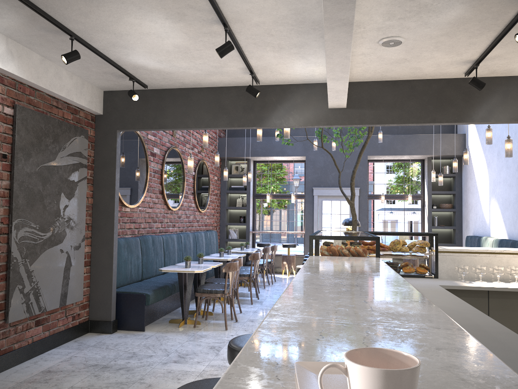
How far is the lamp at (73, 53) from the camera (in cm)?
386.8
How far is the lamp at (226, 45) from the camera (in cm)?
364.3
